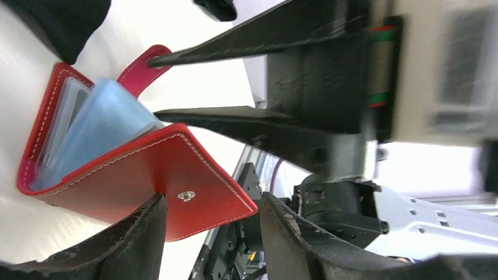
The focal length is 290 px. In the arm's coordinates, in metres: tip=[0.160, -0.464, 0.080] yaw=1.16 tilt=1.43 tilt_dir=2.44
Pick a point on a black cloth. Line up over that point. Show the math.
Black cloth: pixel (67, 18)
Where the gripper would land: (212, 199)
Offset right in the image ~ -0.058 m
Offset up in the image ~ 0.094 m
Image right, in the arm's axes = (cos(yaw), sin(yaw)) = (cos(1.16), sin(1.16)) = (0.399, 0.917)
Image up, in the arm's axes = (-sin(yaw), cos(yaw)) = (-0.917, 0.399)
Move = offset right * image right + offset up * image up = -0.058 * (0.399, 0.917) + 0.094 * (-0.917, 0.399) = (-0.109, -0.016) m
New position = tip + move = (0.160, -0.464) + (-0.109, -0.016) = (0.051, -0.480) m
Length of the move = sqrt((-0.109)**2 + (-0.016)**2) = 0.110 m
Lined up before the move (within 0.02 m)? 0.110 >= 0.02, so no
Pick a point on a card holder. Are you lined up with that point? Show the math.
Card holder: pixel (162, 163)
Where the gripper would land: (212, 199)
Offset right in the image ~ -0.036 m
Offset up in the image ~ 0.008 m
Image right, in the arm's axes = (cos(yaw), sin(yaw)) = (cos(1.16), sin(1.16)) = (0.399, 0.917)
Image up, in the arm's axes = (-sin(yaw), cos(yaw)) = (-0.917, 0.399)
Move = offset right * image right + offset up * image up = -0.036 * (0.399, 0.917) + 0.008 * (-0.917, 0.399) = (-0.022, -0.030) m
New position = tip + move = (0.160, -0.464) + (-0.022, -0.030) = (0.138, -0.494) m
Length of the move = sqrt((-0.022)**2 + (-0.030)**2) = 0.037 m
Lined up (within 0.02 m)? 0.037 >= 0.02, so no
